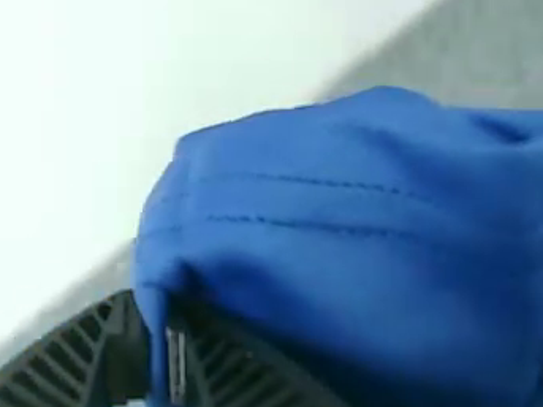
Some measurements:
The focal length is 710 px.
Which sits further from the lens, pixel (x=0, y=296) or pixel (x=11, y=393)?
Pixel (x=0, y=296)
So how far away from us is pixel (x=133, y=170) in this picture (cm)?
52.0 centimeters
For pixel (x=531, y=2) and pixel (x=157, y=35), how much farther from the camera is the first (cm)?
8.9 centimeters
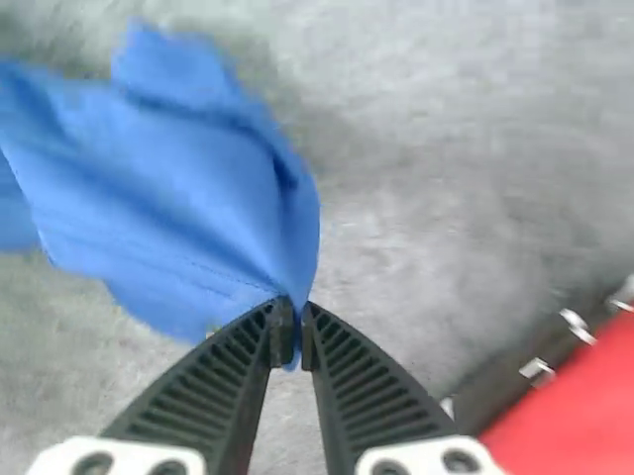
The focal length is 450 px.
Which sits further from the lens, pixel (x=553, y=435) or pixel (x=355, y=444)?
Pixel (x=553, y=435)
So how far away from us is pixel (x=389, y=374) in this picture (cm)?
10.0 centimeters
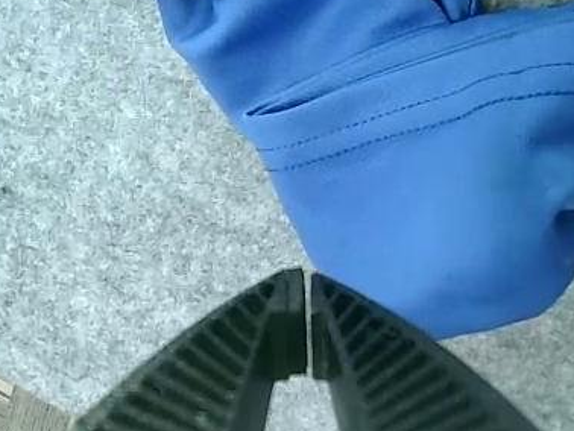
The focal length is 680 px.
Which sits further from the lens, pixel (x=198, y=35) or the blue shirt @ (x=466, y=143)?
Pixel (x=198, y=35)
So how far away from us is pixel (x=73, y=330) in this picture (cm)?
28.9 centimeters
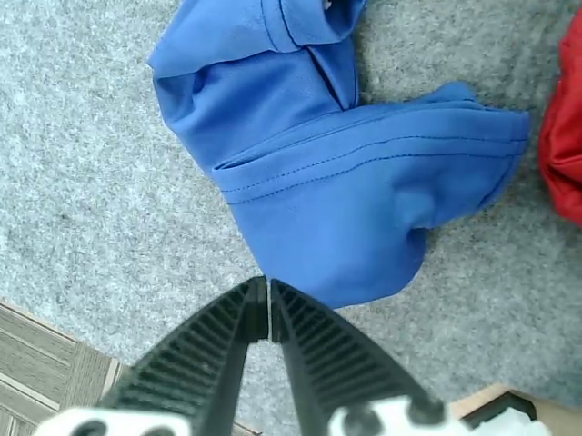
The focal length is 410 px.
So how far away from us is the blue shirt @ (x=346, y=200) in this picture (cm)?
17.4 centimeters
